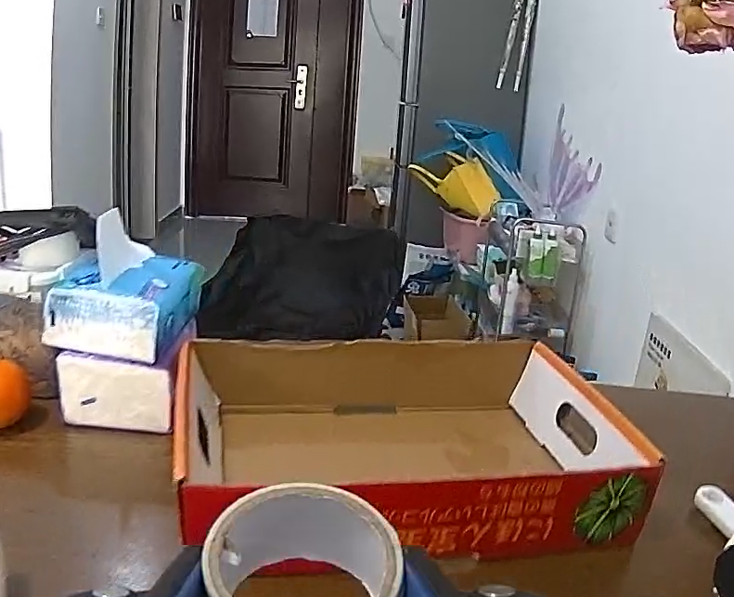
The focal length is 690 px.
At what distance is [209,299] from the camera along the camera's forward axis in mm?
1793

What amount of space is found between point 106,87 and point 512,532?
3.33 m

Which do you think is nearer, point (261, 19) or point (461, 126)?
point (461, 126)

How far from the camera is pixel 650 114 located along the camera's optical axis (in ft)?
5.73

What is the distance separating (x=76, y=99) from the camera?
2.85 metres

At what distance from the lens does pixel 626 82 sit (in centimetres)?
191.2

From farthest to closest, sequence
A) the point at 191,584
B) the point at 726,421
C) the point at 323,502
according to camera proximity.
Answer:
the point at 726,421
the point at 323,502
the point at 191,584

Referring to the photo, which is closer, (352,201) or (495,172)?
(495,172)

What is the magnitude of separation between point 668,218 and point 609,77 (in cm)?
66.8

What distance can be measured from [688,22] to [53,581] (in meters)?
0.58

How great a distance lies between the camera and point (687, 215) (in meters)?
1.52

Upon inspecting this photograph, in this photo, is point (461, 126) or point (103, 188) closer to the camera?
point (461, 126)

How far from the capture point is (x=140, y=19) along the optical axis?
3766mm

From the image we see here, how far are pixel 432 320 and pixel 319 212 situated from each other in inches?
104.71

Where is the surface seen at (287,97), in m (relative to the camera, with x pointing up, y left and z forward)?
(1.409, 0.531, 4.677)

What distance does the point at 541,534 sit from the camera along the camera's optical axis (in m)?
0.44

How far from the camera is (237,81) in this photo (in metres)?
4.63

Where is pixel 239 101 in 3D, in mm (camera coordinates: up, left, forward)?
(1392, 861, 4679)

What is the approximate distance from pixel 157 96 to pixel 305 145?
1148 millimetres

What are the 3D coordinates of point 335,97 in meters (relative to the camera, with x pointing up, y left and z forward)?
(1.401, 0.200, 4.682)

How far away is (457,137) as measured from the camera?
273.5 centimetres

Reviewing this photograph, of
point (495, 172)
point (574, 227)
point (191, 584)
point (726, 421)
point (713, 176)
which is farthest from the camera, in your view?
point (495, 172)

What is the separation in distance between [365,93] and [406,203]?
5.874 ft
